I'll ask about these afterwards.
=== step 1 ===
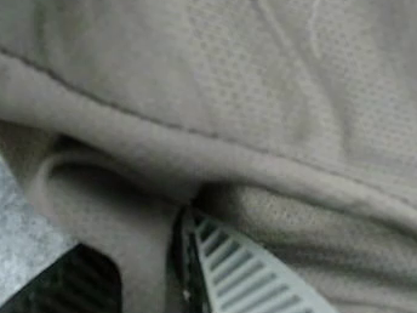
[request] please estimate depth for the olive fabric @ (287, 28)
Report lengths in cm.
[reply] 11.3 centimeters.
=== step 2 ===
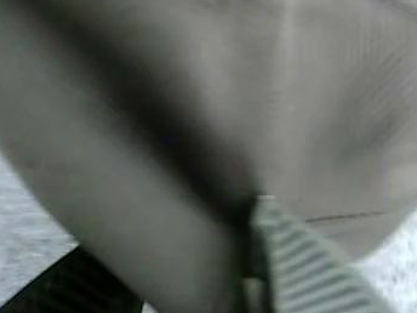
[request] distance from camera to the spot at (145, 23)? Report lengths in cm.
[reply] 10.9 centimeters.
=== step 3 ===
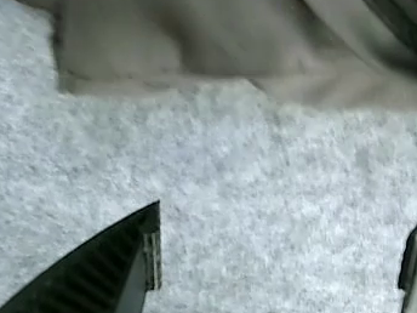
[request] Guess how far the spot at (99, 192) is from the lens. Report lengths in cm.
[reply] 19.5 centimeters.
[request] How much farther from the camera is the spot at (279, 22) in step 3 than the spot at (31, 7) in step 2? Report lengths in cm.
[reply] 5.4 centimeters.
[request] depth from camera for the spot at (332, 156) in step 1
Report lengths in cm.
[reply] 11.8 centimeters.
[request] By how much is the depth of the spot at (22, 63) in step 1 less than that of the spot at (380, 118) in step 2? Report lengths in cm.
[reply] 2.0 centimeters.
